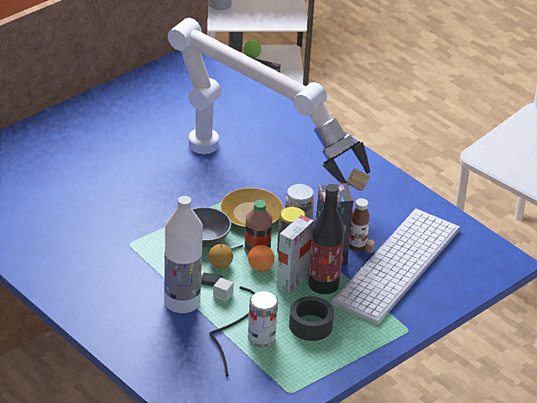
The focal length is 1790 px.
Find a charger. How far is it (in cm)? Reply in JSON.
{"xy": [210, 279], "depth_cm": 435.4}
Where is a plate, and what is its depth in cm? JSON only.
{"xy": [244, 204], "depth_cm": 460.2}
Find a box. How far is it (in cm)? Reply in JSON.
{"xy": [294, 253], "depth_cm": 428.0}
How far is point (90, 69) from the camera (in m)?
4.939
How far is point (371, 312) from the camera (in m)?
4.284
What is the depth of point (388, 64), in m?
6.595
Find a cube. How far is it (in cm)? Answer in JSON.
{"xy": [357, 179], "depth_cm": 452.6}
